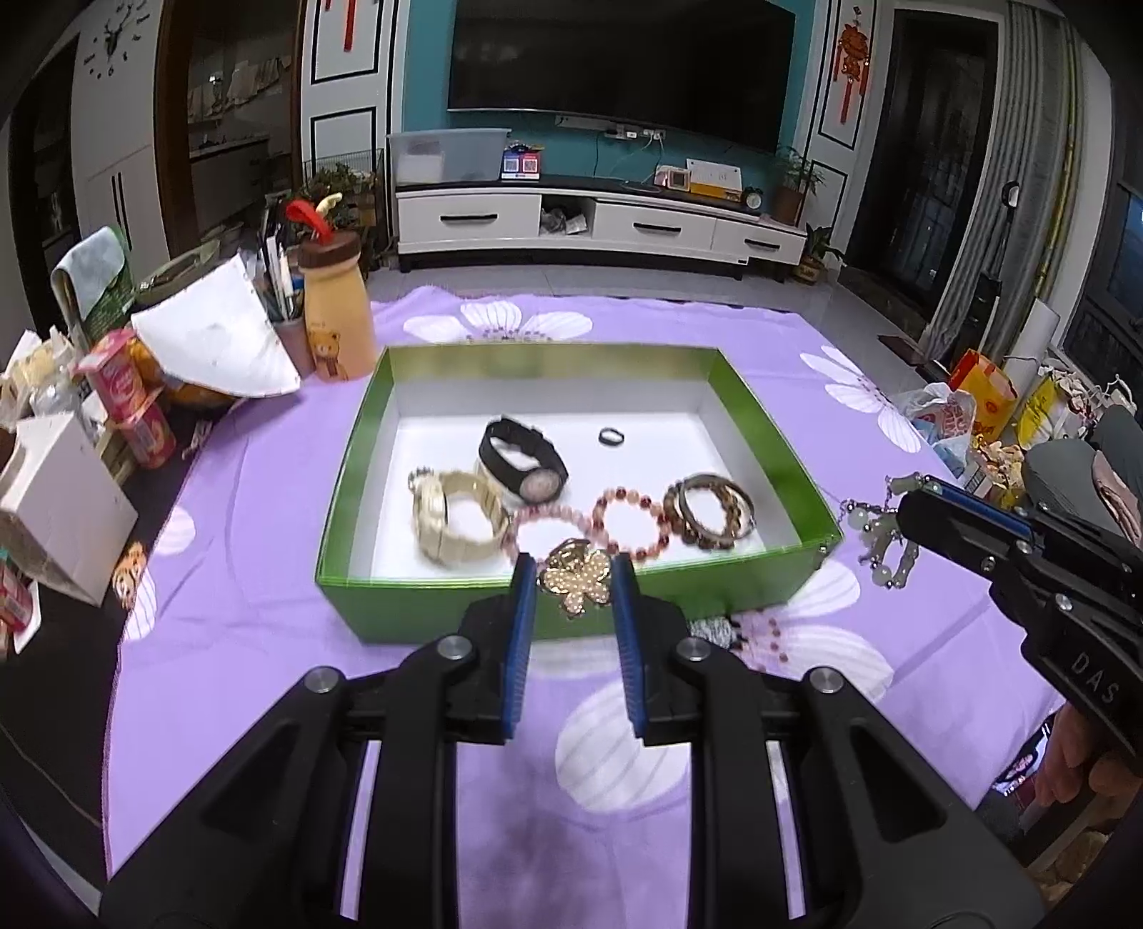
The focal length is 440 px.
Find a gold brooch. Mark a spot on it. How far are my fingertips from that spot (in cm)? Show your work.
Where the fingertips would meet: at (570, 567), depth: about 13.1 cm
Gold brooch: at (577, 577), depth: about 11.8 cm
Forward = object depth - fingertip depth = 11.8 - 13.1 = -1.3 cm
Right of the fingertips: about 0.2 cm
Down from the fingertips: about -0.1 cm
Total distance = sqrt(forward^2 + right^2 + down^2) = sqrt((-1.3)^2 + 0.2^2 + (-0.1)^2) = 1.3 cm
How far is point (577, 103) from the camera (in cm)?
151.6
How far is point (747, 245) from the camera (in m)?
1.908
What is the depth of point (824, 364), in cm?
52.6
